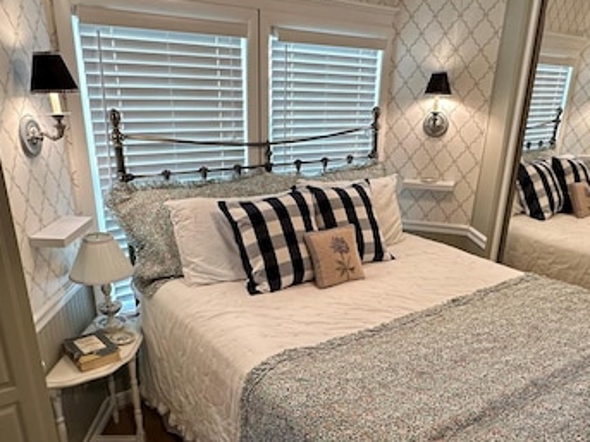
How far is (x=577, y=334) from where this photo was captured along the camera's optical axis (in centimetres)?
168

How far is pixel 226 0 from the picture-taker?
8.38ft

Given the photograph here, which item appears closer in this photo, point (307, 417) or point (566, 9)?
point (307, 417)

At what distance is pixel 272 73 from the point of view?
2830 millimetres

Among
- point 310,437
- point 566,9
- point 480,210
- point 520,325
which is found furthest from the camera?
point 480,210

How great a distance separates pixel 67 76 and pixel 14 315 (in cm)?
94

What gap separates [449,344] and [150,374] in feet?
4.60

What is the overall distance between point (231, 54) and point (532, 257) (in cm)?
210

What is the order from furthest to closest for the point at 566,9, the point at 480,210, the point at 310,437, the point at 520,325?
1. the point at 480,210
2. the point at 566,9
3. the point at 520,325
4. the point at 310,437

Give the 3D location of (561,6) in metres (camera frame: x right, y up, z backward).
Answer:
(1.47, 1.16, -2.75)

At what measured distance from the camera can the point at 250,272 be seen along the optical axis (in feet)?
6.94

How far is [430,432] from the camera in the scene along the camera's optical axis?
1.13m

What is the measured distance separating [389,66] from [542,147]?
1.12 m

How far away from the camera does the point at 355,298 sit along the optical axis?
204 centimetres

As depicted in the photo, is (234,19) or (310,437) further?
(234,19)

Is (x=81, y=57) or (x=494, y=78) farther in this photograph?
(x=494, y=78)

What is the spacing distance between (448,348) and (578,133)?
70.7 inches

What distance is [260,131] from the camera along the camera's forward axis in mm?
2823

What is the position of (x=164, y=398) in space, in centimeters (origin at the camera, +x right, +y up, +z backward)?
(-59, -81, -210)

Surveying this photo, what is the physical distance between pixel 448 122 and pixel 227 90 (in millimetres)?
1520

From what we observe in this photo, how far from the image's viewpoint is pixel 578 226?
268 centimetres

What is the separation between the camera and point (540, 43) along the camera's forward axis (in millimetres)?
2824

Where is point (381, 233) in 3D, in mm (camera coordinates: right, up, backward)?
(477, -79, -2618)
